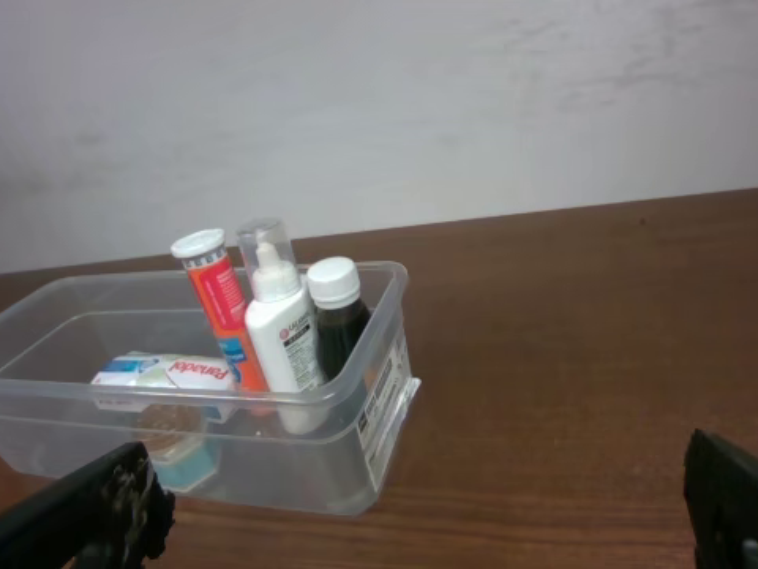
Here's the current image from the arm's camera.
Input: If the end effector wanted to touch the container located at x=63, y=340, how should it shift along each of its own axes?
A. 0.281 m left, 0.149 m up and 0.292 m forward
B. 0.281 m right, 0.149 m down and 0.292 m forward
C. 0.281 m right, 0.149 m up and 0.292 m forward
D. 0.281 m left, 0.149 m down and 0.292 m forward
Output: D. 0.281 m left, 0.149 m down and 0.292 m forward
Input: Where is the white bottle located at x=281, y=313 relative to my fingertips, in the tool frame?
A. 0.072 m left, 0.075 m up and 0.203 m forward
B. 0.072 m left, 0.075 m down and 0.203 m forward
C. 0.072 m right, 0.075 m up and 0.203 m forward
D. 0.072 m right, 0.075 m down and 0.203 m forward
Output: B. 0.072 m left, 0.075 m down and 0.203 m forward
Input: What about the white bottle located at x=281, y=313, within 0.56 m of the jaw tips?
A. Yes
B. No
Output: A. Yes
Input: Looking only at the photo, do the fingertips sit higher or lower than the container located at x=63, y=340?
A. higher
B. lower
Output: B. lower
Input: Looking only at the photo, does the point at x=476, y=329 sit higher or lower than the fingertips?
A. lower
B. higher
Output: B. higher
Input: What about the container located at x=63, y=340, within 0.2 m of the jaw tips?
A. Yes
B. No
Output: B. No
